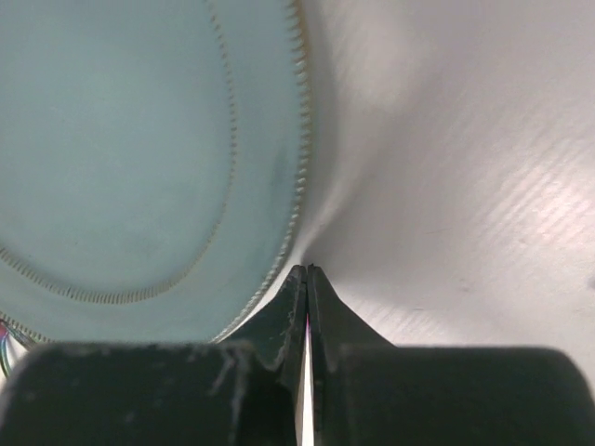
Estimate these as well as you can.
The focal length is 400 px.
Q1. How far is point (238, 32) from me, looking through this camera?
A1. 4.8 inches from the camera.

Q2. Tell me the distance from the viewpoint to point (273, 382).
A2. Approximately 1.7 inches.

Q3. I need to know if point (46, 187) is closer than 4 inches to the camera. Answer yes or no.
A3. no

Q4. Check: point (206, 244) nearer than 3 inches to camera? Answer yes or no.
A4. no

